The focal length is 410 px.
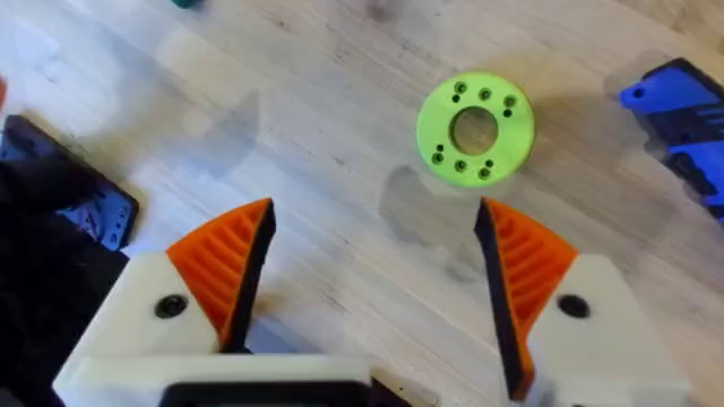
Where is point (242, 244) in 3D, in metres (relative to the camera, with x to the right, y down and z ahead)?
(-0.045, 0.017, 0.149)

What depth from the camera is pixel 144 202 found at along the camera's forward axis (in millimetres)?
460

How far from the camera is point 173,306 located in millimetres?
121

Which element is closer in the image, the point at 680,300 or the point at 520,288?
the point at 520,288

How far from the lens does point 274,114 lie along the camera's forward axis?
39.1cm

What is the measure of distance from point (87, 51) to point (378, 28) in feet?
1.063

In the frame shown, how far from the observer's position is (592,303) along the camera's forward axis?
4.68 inches

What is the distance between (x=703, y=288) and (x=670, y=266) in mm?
28

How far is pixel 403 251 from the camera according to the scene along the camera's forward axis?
378 mm

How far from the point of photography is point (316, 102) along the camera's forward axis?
0.376 metres

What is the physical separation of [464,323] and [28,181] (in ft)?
1.486

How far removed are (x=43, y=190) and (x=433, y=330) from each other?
0.422 meters

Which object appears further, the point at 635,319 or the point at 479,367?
the point at 479,367

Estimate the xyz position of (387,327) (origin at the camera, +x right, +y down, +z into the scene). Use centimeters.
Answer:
(2.0, 12.5, 39.7)

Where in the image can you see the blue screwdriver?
(679, 113)

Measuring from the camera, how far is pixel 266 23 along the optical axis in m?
0.376

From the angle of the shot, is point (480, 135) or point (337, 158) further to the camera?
point (337, 158)

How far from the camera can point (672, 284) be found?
1.038 ft
